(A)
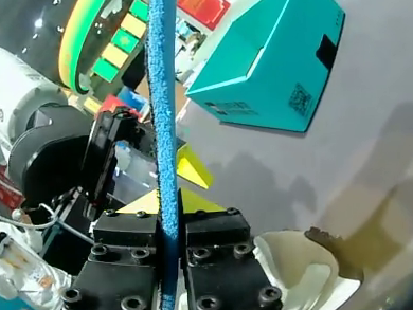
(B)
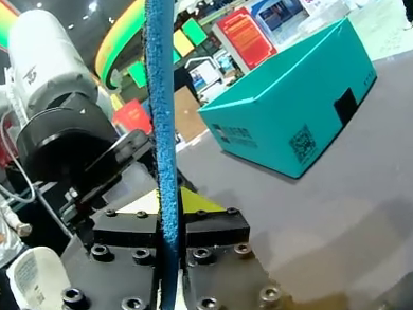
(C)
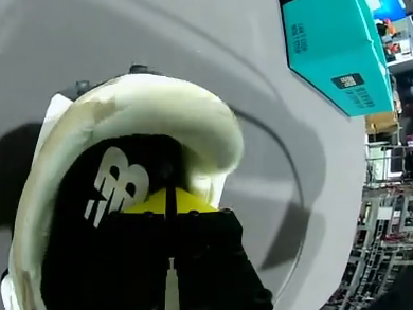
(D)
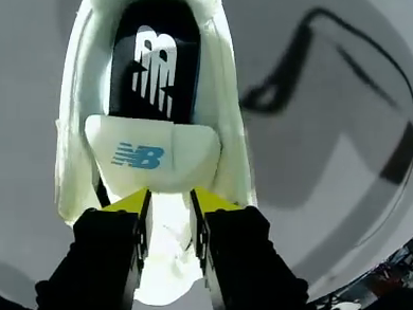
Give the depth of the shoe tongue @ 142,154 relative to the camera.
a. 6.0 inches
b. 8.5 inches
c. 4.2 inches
c.

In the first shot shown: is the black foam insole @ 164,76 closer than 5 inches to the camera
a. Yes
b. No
a.

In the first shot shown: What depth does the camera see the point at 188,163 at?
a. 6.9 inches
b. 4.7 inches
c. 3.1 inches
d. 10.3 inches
a.

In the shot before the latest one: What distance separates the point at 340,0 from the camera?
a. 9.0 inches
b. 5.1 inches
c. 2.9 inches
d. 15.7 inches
a.

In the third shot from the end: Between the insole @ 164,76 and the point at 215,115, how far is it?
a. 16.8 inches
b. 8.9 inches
a.

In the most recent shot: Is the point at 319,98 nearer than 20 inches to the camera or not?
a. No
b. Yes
b.

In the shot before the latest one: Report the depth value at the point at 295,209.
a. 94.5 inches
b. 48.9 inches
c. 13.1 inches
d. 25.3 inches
c.

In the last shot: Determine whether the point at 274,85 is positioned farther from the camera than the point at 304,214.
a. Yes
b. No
b.

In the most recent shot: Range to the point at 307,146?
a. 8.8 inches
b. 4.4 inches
a.

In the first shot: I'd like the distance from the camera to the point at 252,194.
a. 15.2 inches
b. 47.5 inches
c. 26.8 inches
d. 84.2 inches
a.

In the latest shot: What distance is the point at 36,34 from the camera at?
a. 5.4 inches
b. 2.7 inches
a.

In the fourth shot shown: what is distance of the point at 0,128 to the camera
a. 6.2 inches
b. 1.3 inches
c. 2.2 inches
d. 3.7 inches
a.

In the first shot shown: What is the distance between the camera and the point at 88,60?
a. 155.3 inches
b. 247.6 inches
b.

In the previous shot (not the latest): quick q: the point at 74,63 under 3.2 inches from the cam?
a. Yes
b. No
b.

